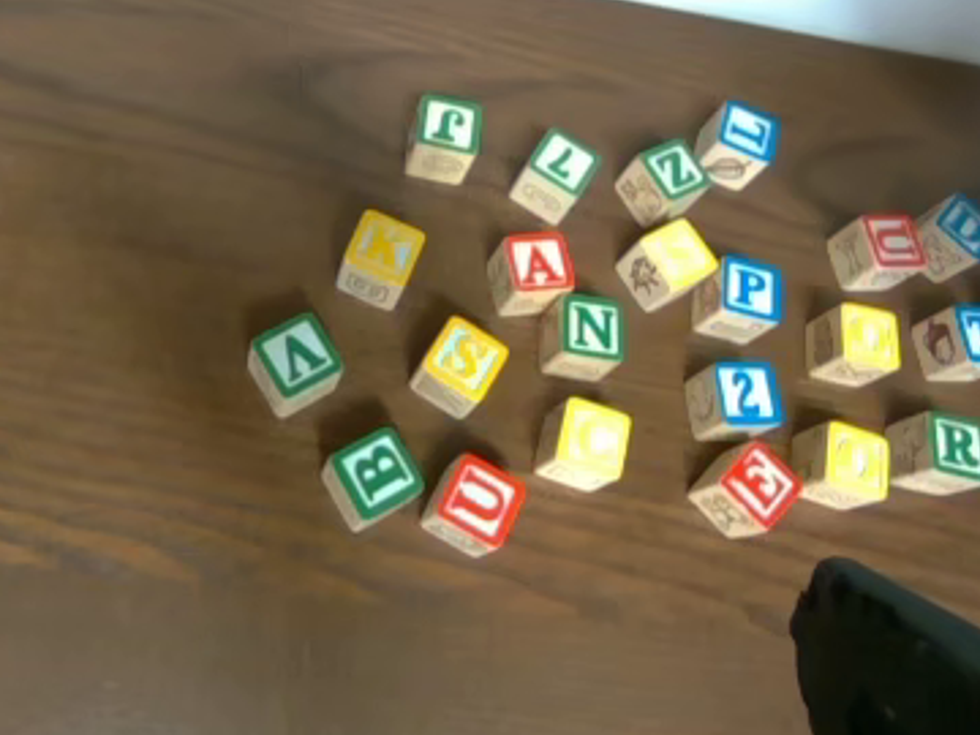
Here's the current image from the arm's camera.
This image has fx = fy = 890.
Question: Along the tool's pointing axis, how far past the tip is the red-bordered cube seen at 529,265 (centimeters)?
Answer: About 30.5 cm.

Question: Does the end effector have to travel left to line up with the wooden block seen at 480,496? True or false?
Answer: False

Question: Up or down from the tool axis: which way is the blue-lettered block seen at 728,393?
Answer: It's down.

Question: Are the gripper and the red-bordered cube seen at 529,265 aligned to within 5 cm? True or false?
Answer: False

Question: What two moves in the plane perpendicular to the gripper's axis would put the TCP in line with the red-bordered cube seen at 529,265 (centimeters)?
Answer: You'd move 7.7 cm right and 9.5 cm down.

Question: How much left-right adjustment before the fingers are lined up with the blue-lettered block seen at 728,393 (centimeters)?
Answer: That's 16.6 cm right.

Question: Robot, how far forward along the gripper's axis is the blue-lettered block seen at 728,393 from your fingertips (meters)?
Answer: Estimated 0.271 m.

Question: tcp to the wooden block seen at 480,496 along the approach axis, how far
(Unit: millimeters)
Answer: 221 mm ahead.

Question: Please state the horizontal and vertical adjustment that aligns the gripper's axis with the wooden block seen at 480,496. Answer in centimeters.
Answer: Move 4.8 cm right and 16.2 cm down.

